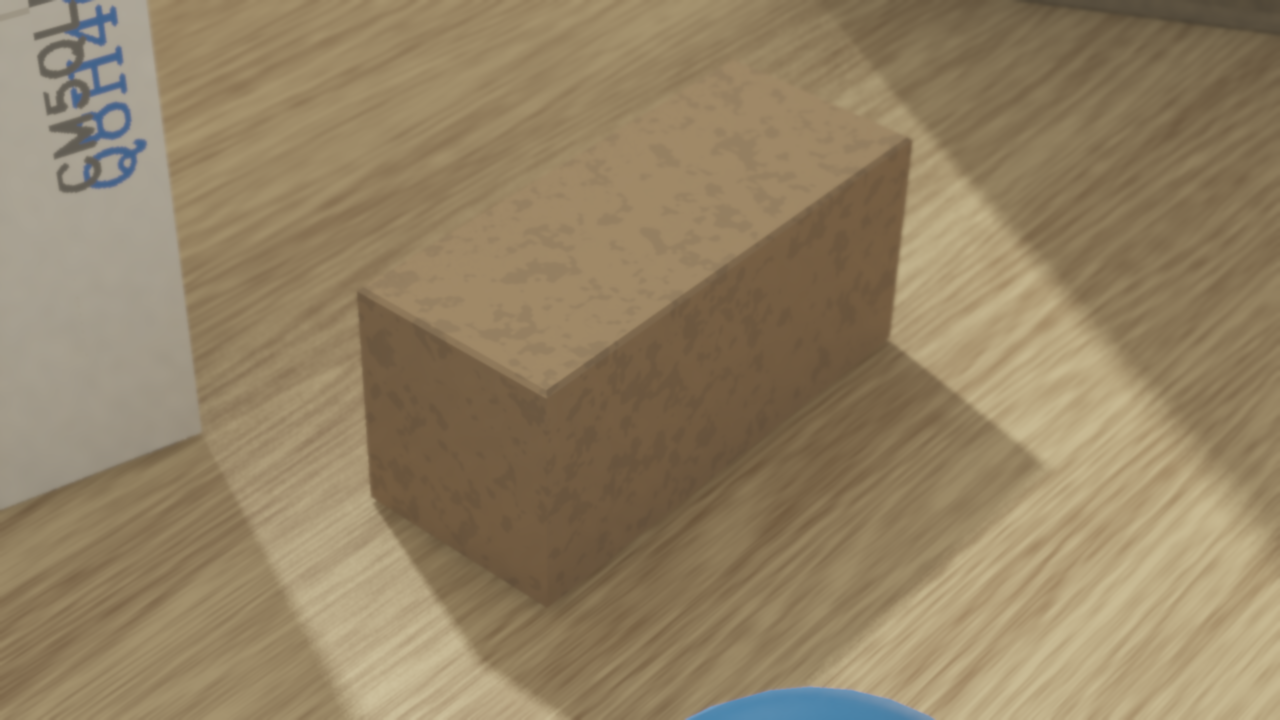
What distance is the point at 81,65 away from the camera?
0.35 meters

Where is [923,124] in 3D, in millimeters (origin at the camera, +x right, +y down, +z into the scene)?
(63, -52, 497)

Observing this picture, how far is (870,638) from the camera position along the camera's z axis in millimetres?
372

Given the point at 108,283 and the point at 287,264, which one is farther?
the point at 287,264

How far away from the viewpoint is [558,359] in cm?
35.3

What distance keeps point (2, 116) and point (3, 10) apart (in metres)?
0.02

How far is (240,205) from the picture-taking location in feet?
1.53

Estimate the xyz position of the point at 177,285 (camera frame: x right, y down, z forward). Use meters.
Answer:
(-0.080, -0.013, 0.387)

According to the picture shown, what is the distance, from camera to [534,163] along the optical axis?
1.579ft

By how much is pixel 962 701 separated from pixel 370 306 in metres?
0.12

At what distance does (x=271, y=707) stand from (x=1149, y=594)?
0.15 m

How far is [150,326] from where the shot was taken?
1.273 feet

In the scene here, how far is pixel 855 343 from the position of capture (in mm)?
424

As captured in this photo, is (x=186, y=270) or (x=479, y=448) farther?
(x=186, y=270)

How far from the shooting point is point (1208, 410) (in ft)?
1.38

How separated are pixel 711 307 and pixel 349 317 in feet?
0.30

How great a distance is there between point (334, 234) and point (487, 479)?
0.355ft

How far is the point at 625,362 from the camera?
1.183 feet

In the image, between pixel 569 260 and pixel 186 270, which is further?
pixel 186 270

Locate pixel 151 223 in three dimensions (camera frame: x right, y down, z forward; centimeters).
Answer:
(-8.2, -2.3, 37.6)

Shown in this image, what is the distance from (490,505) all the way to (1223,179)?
7.77 inches
